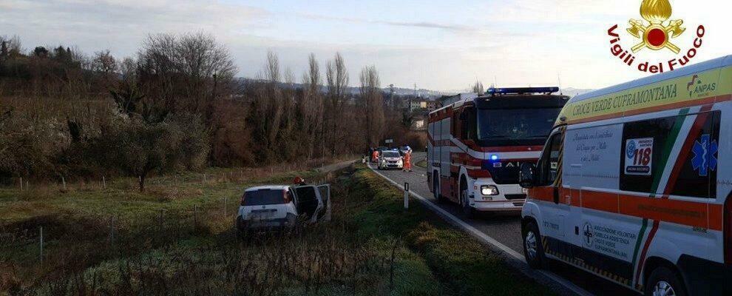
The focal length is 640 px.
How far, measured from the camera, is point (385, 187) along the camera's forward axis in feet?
92.0

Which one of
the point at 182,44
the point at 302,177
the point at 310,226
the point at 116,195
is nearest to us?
the point at 310,226

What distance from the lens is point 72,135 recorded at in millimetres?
52219

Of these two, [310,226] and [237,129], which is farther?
[237,129]

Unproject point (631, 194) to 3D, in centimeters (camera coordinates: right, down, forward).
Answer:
(277, 48, 664)

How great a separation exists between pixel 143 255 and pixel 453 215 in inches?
303

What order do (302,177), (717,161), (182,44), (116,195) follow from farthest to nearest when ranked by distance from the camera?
(182,44)
(302,177)
(116,195)
(717,161)

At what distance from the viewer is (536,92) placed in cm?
1489

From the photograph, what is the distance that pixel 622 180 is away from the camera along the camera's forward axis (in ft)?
22.6

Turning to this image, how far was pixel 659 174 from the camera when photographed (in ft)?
20.1

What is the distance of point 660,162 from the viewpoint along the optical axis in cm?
612

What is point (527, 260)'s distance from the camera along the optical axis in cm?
988

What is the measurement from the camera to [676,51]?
1373 centimetres

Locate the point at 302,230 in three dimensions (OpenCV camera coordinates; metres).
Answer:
(-1.47, 1.92, 14.86)

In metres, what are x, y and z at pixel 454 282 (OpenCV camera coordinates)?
(1.25, 1.90, 9.04)

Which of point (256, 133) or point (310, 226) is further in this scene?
point (256, 133)

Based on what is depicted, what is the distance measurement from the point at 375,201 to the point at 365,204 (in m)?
0.77

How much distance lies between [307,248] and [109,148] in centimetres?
3273

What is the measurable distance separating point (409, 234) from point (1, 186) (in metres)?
39.7

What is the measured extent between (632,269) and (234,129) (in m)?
67.9

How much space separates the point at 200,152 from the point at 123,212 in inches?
915

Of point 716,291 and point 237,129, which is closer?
point 716,291

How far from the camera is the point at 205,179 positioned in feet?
174
